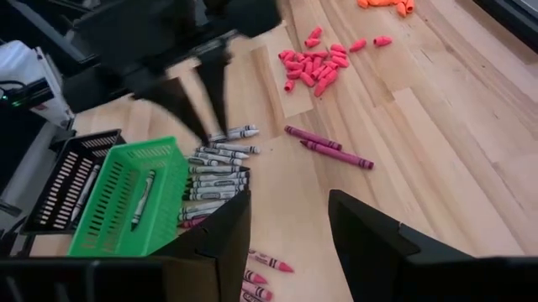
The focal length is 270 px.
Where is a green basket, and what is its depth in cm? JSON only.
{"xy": [105, 238], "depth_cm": 35.0}
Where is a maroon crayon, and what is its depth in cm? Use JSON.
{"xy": [290, 129], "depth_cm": 36.0}
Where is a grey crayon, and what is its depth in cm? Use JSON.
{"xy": [224, 159], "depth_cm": 36.7}
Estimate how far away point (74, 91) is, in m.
0.216
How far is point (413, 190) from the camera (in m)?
0.276
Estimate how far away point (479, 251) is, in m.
0.232
